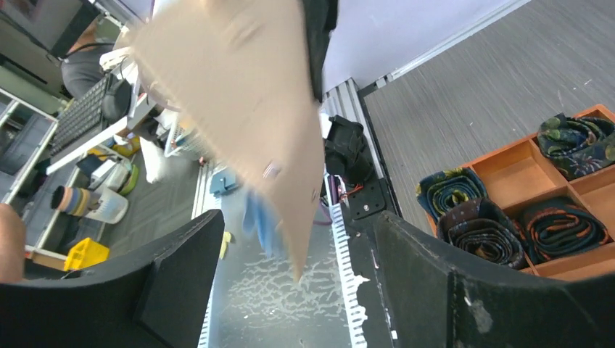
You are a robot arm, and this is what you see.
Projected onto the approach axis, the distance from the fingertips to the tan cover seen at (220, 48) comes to 5.7 cm.
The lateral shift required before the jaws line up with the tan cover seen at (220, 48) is 3.5 cm left.
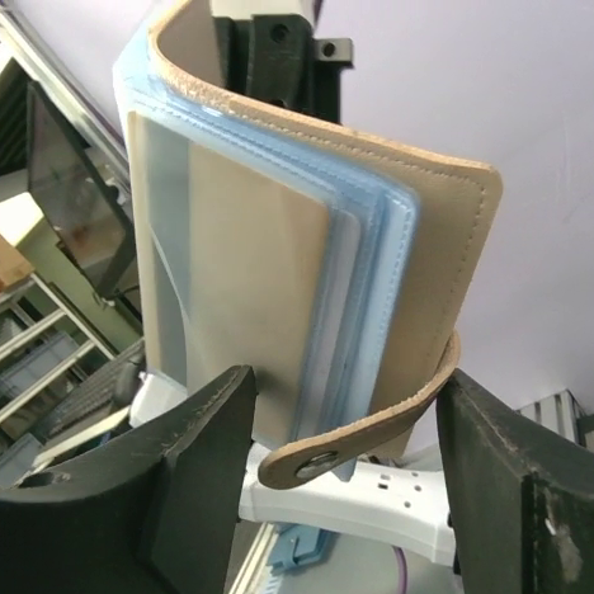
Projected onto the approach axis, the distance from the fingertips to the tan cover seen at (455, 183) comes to 0.8 cm.
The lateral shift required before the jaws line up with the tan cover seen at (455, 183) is 2.4 cm right.
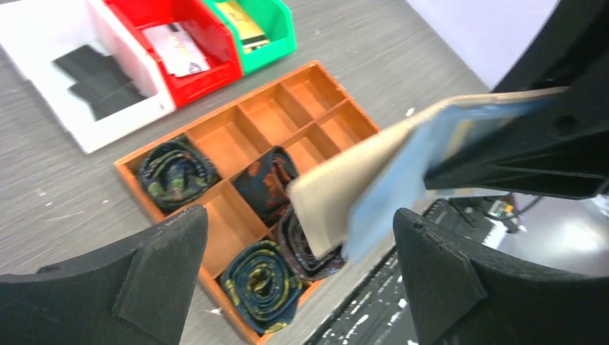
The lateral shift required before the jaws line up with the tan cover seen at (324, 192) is 1.1 cm right.
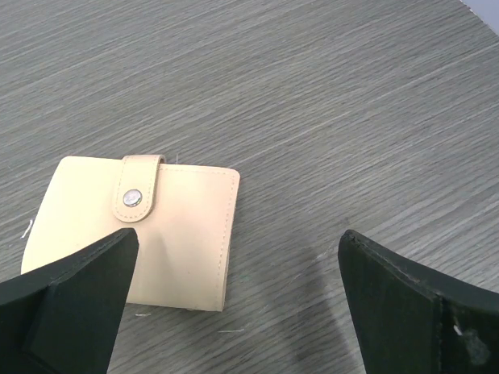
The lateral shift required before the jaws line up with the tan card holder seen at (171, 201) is 3.3 cm left.
